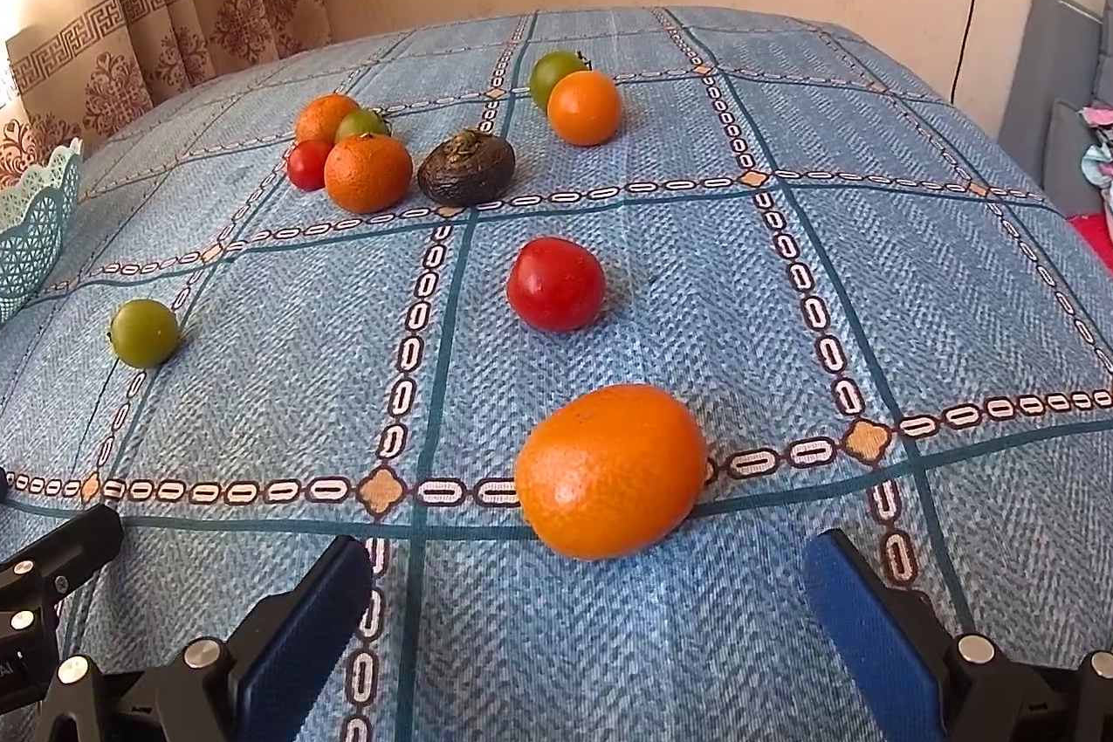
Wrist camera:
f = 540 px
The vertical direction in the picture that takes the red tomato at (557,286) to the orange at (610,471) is down.
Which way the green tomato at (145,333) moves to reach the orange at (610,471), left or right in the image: right.
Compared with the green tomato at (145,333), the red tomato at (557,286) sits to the right in the photo.
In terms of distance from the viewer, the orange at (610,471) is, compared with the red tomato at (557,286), closer.
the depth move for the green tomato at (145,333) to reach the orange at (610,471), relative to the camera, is closer
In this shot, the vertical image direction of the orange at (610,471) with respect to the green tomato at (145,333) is down.
